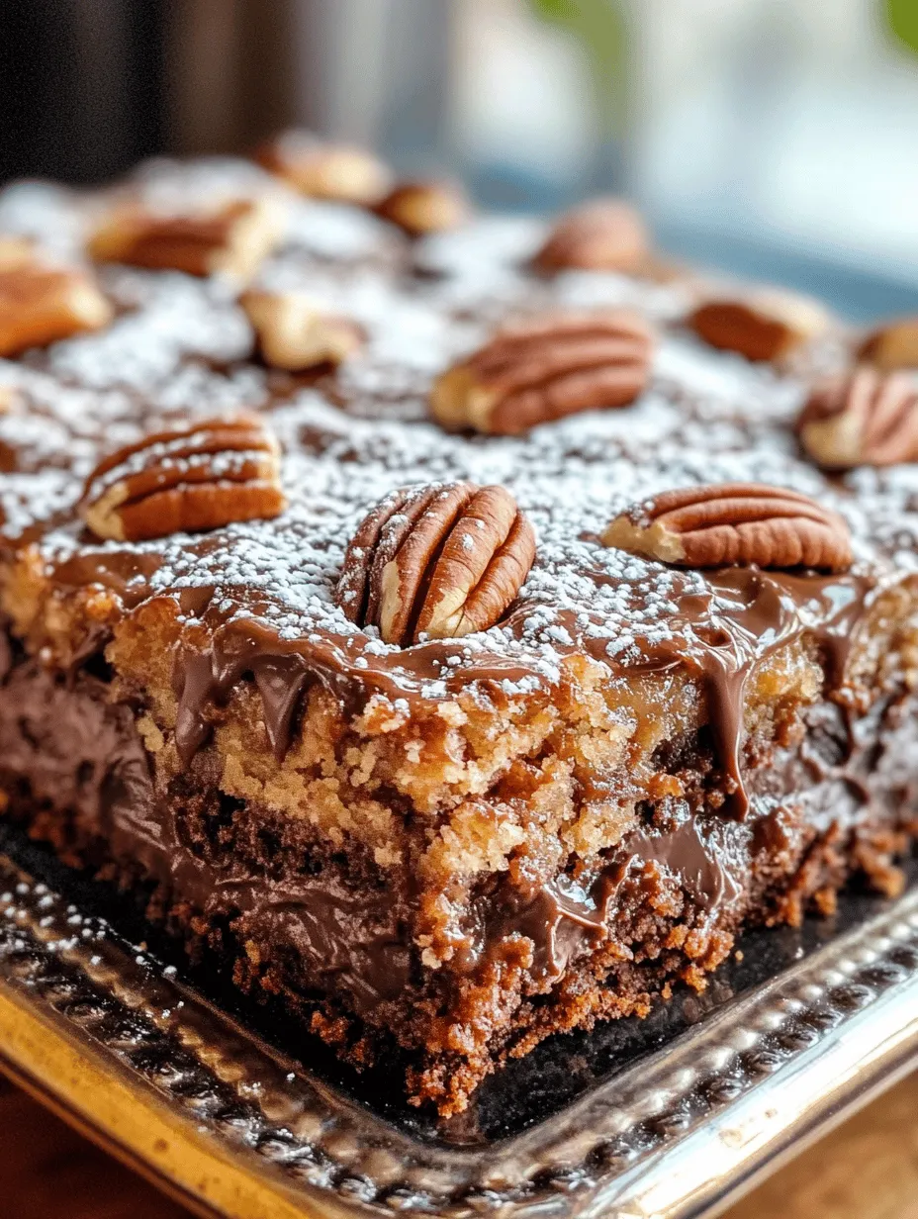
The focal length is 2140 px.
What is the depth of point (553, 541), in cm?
26.9
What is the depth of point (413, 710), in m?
0.235
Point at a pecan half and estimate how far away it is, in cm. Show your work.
Location: (734, 529)
Opposite edges: (609, 524), (849, 534)
Size in pixels = √((849 − 609)² + (534 − 524)²) = 240 px
Real size ≈ 3.0 cm
Depth = focal length × real size ÷ size in pixels = 2140 × 3.0 ÷ 240 = 26.8 cm
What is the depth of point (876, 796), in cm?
29.0
